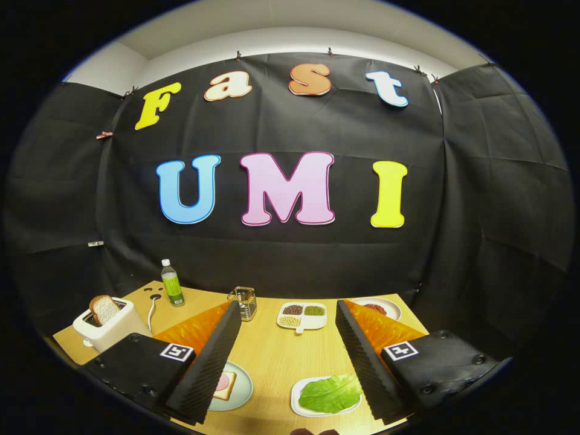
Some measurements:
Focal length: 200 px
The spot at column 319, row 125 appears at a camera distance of 74.5 cm.
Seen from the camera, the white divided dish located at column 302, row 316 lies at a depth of 57.7 cm.
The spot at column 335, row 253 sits 79.3 cm from the camera.
